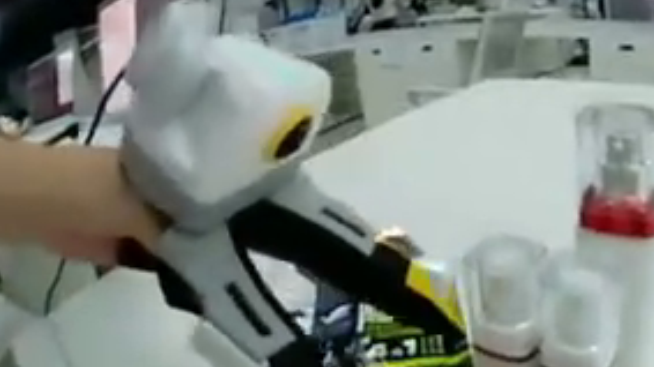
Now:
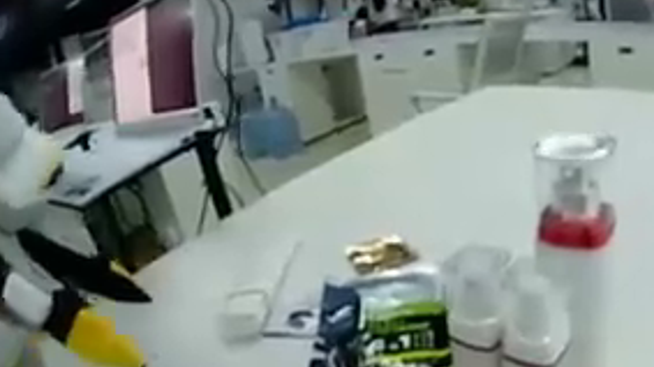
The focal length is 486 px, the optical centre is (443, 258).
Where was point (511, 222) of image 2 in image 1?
[525, 216]
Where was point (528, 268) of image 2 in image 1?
[568, 262]
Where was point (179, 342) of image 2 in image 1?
[163, 344]
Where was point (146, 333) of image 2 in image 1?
[127, 333]
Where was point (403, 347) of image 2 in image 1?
[408, 353]
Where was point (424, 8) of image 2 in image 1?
[421, 6]
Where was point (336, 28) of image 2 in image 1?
[333, 24]
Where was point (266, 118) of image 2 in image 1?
hidden
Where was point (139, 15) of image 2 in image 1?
out of view
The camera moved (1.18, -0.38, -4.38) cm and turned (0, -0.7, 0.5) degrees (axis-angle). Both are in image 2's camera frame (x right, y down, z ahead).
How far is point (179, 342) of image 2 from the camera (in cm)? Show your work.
Same point in image 1: (163, 344)
Lens distortion: too large to triangulate
Depth by eye ≈ 41.1 cm
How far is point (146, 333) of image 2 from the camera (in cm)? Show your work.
Same point in image 1: (127, 333)
Lens distortion: too large to triangulate
Depth by eye ≈ 43.2 cm
